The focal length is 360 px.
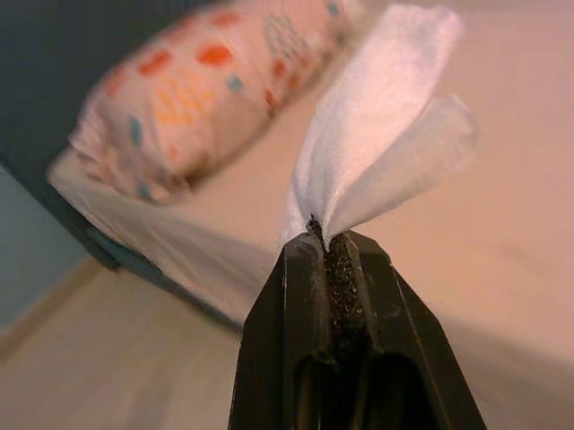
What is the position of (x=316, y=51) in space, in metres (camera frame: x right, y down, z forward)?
(0.068, -0.366, 0.828)

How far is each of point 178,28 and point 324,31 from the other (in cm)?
33.8

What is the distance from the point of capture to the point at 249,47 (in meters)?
0.713

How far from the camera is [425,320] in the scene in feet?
0.222

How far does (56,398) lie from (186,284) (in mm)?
523

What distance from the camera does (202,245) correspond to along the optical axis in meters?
0.606

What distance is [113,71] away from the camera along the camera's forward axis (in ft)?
3.299

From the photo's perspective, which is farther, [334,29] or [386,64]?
[334,29]

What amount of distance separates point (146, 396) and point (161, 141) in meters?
0.638

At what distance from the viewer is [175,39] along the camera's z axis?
2.474 ft

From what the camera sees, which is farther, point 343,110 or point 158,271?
point 158,271

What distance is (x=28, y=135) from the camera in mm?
876

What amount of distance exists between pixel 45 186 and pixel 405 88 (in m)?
1.045

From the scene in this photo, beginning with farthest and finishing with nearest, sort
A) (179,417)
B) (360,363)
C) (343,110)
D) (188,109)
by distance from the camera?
(179,417) → (188,109) → (343,110) → (360,363)

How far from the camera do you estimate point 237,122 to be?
67.3 centimetres

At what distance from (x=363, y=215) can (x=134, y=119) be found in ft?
2.050

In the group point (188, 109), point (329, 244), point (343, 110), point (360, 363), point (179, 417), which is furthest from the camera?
point (179, 417)

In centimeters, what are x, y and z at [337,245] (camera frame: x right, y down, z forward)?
(1.1, 0.8, 8.1)

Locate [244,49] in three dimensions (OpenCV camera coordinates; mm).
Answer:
(-82, -315, 704)

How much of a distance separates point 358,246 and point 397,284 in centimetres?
1.2

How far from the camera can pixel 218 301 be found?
2.266 ft

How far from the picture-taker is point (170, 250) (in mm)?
680

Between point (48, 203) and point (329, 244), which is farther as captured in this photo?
point (48, 203)
